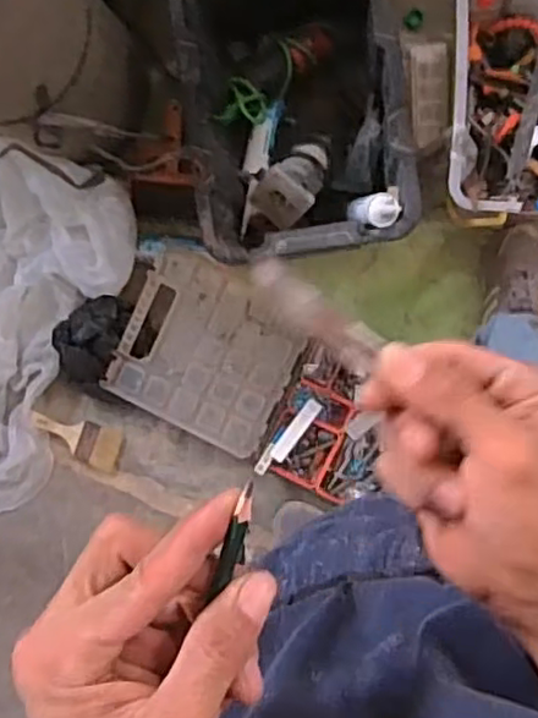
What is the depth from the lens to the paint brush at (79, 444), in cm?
144.6
